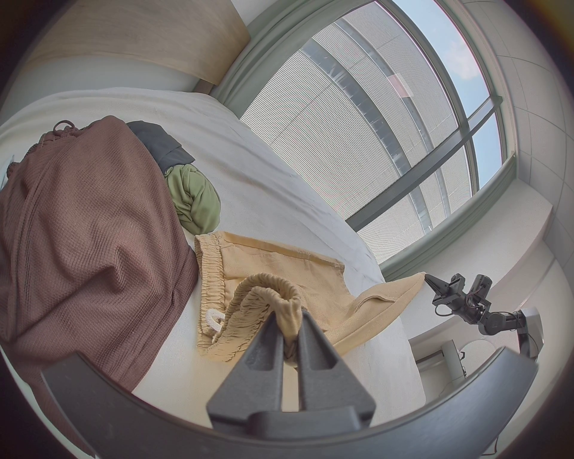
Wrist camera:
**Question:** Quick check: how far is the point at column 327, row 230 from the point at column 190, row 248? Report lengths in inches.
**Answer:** 24.4 in.

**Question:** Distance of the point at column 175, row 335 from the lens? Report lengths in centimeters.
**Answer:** 12.5 cm.

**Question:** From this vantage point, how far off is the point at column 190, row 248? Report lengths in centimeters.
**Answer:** 18.9 cm.

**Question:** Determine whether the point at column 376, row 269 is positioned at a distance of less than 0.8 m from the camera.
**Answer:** No.

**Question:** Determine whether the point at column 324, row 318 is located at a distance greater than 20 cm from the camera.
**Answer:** Yes.

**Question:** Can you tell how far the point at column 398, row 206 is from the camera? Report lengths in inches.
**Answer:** 51.0 in.

